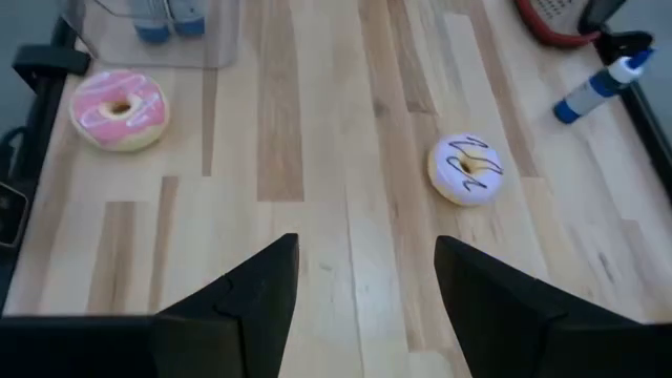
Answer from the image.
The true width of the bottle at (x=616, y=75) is 3.2 cm.
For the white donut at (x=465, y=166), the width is 8.0 cm.
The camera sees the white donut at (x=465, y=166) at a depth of 38.2 cm.
